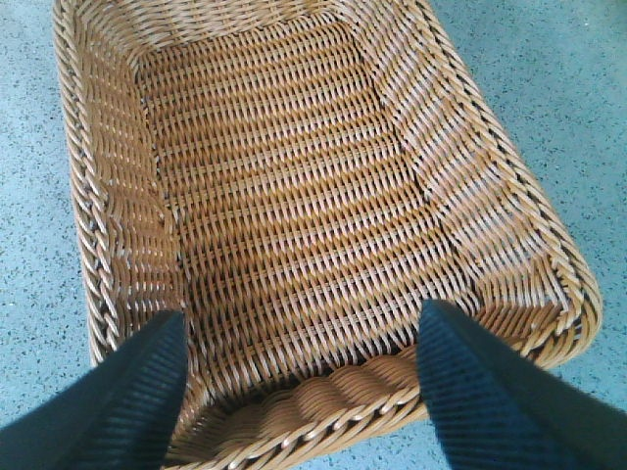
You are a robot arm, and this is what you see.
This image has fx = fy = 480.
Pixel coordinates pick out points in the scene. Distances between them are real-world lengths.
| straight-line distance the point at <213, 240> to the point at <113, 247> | 0.068 m |
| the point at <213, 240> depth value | 0.307 m |
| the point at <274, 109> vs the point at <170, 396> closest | the point at <170, 396> |
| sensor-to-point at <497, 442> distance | 0.079 m |
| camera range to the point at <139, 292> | 0.256 m |
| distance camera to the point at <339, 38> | 0.378 m |
